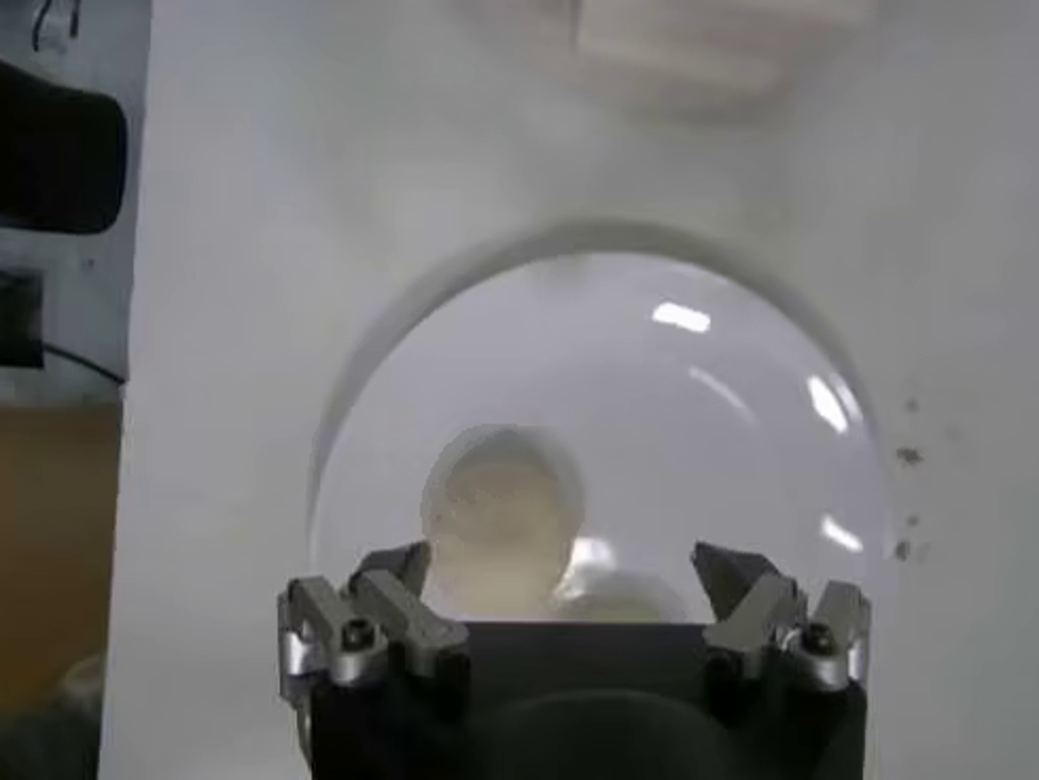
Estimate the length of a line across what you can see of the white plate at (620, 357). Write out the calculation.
Real size: about 28.9 cm
Edge pixels: (337, 432), (871, 440)
Size in the image = sqrt((871 - 337)^2 + (440 - 432)^2) = 534 px
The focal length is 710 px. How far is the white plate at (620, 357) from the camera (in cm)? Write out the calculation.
Depth = focal length * real size / size in the image = 710 * 28.9 / 534 = 38.4 cm
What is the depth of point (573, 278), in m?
0.370
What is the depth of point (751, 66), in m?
0.410
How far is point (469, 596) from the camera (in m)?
0.349
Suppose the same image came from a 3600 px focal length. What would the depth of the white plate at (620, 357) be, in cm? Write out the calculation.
Depth = focal length * real size / size in the image = 3600 * 28.9 / 534 = 194.8 cm
